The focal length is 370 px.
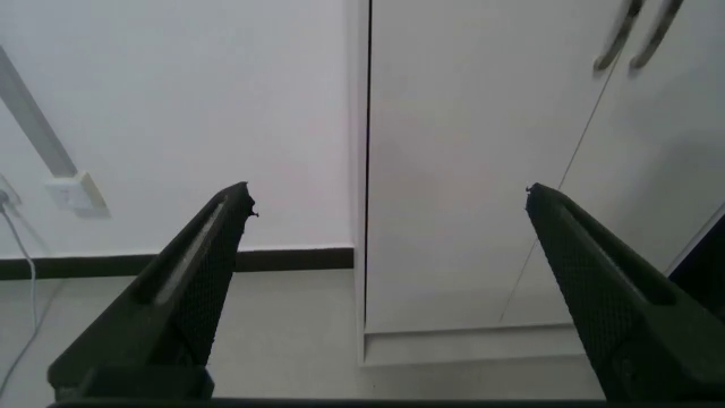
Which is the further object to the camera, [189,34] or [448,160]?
[189,34]

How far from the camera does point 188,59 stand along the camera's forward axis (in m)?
0.504

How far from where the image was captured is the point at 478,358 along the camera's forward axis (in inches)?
25.51

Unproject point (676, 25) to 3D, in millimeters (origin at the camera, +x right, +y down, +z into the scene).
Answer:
(257, -148, 295)

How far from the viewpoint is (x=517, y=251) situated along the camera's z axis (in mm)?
449

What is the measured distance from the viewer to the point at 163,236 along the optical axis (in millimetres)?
681

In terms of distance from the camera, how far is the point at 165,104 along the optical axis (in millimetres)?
538

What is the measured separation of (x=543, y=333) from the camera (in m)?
0.664

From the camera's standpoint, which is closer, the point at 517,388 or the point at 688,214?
the point at 688,214

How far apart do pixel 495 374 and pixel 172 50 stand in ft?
2.334

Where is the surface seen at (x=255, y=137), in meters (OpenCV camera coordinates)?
(-0.164, -0.110, 0.577)

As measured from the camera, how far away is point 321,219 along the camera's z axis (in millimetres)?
685

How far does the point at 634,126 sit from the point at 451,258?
0.231m

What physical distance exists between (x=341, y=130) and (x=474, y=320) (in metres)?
0.351

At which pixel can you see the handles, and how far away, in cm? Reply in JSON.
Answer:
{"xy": [622, 37], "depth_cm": 29.1}

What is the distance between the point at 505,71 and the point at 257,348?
22.73 inches

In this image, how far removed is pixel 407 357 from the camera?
637 mm

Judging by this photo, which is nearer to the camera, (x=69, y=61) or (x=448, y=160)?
(x=448, y=160)
